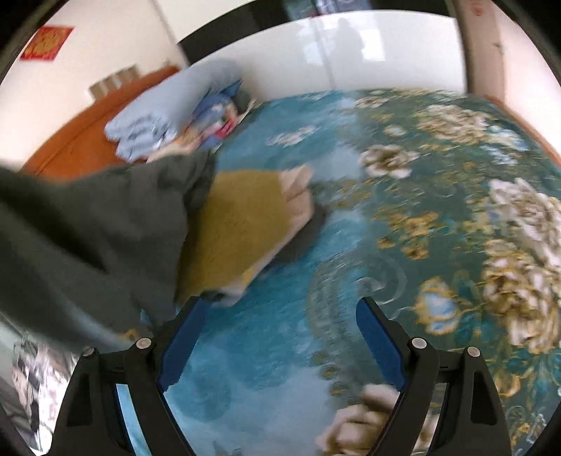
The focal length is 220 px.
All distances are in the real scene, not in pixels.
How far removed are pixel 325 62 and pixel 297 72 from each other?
0.215 metres

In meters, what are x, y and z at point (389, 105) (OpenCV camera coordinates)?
(0.469, -0.586, 0.702)

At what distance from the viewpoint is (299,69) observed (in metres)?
1.144

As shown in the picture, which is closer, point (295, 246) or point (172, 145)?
point (295, 246)

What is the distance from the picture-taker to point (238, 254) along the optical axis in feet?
0.967

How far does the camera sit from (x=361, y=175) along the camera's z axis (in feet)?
1.525

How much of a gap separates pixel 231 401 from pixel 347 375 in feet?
0.560

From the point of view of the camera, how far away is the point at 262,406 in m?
0.233

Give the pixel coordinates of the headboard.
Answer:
(80, 140)

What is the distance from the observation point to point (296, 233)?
1.176 feet

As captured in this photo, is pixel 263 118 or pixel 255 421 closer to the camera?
pixel 255 421

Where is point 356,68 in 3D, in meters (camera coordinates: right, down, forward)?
(0.503, -1.136, 1.009)

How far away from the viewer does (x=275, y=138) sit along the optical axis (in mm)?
764

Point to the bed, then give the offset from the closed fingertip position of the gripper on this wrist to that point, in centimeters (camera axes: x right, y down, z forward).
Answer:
[403,246], offset (20.4, -2.9, 18.6)

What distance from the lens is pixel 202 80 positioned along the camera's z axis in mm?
741

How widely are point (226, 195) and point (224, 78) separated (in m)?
0.984

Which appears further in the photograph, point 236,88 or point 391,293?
point 236,88

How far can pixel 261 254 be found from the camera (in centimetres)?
32.4

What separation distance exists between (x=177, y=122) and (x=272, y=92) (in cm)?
95.8
